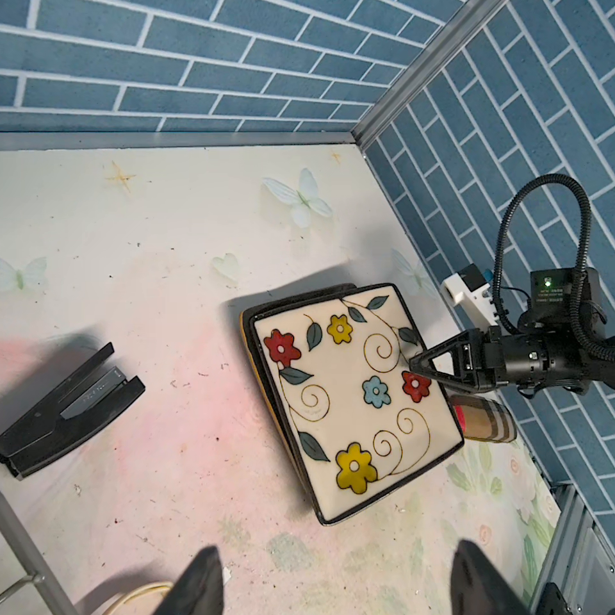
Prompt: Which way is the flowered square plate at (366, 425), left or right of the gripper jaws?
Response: right

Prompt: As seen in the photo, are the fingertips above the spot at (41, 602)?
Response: yes

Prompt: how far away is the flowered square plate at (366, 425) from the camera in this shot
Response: 0.473 m

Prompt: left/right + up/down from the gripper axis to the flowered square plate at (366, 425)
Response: right: 0.031 m / down: 0.237 m

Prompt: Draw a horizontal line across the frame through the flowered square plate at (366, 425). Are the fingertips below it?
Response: yes

